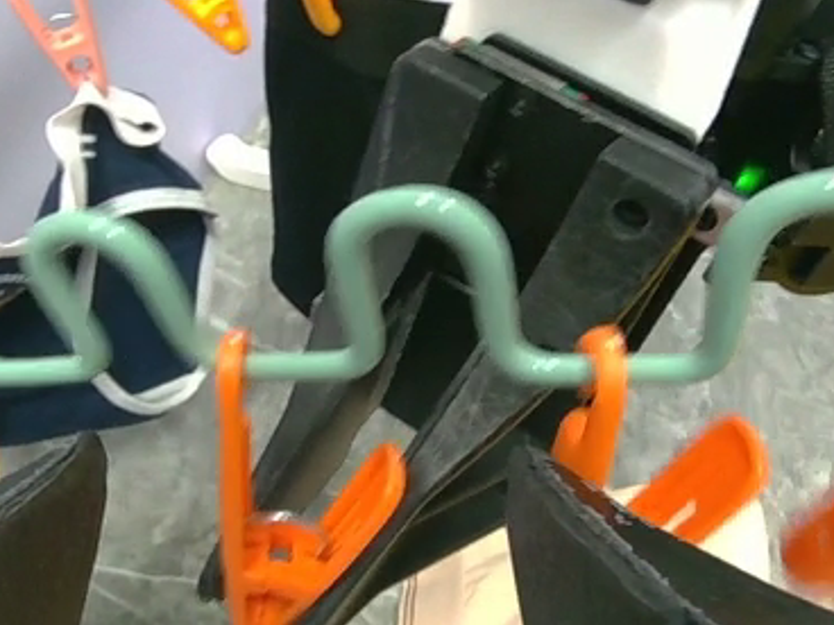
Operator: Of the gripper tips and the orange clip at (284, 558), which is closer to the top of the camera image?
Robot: The gripper tips.
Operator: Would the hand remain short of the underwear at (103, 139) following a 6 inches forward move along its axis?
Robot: Yes.
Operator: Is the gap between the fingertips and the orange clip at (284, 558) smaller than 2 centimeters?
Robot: No.
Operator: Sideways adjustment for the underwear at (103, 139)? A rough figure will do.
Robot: Left 9 centimeters.
